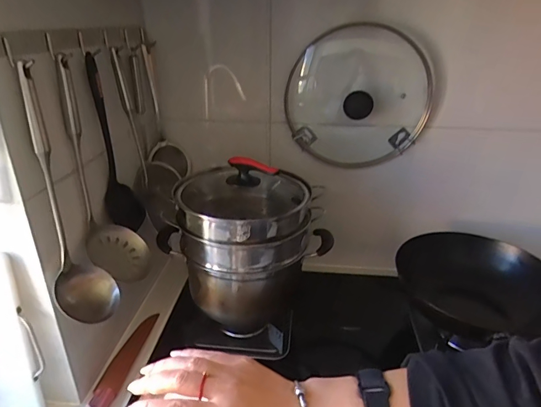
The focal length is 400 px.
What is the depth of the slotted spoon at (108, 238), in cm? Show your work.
Edge pixels: (54, 58), (146, 276)
True size across the line of sight ≈ 36.9 cm
Size in the image = √((146 - 54)² + (276 - 58)²) = 237 px
Depth = focal length × true size / size in the image = 400 × 36.9 / 237 = 62.3 cm
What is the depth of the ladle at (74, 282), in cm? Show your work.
Edge pixels: (16, 64), (112, 314)
True size across the line of sight ≈ 34.5 cm
Size in the image = √((112 - 16)² + (314 - 64)²) = 268 px
Depth = focal length × true size / size in the image = 400 × 34.5 / 268 = 51.5 cm
